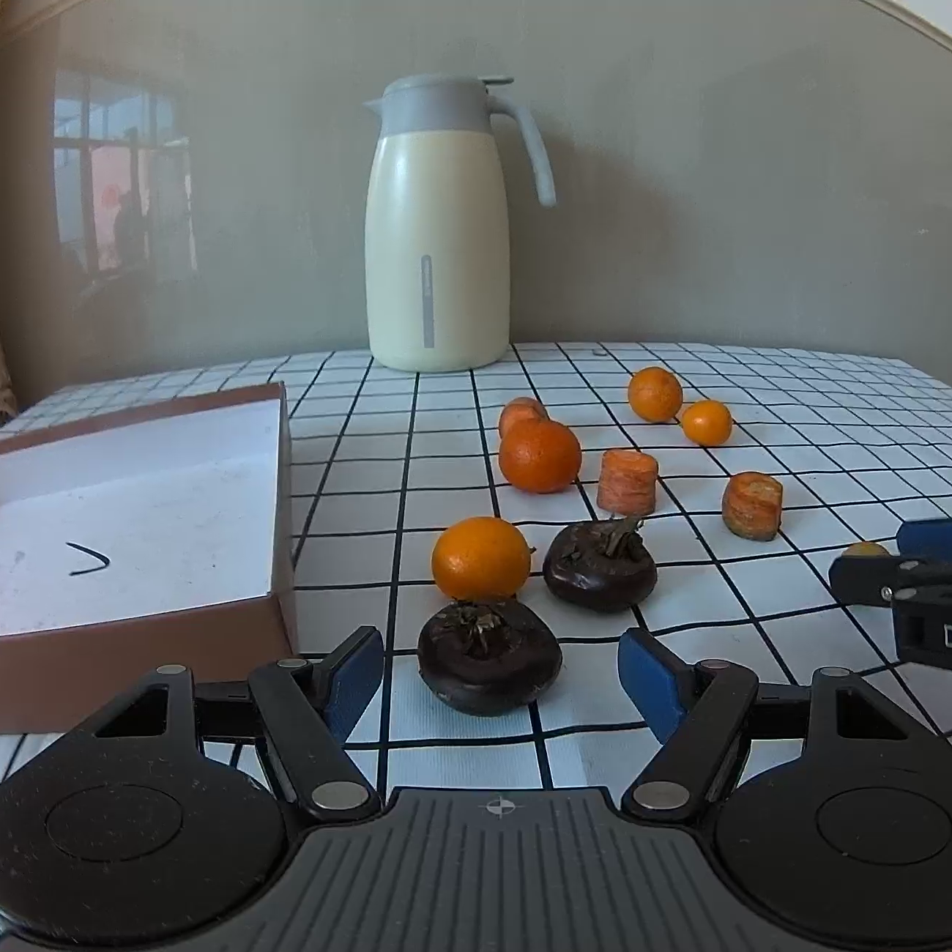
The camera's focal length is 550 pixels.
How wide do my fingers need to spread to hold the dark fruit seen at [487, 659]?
45 millimeters
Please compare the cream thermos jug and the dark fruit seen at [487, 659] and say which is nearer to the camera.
the dark fruit
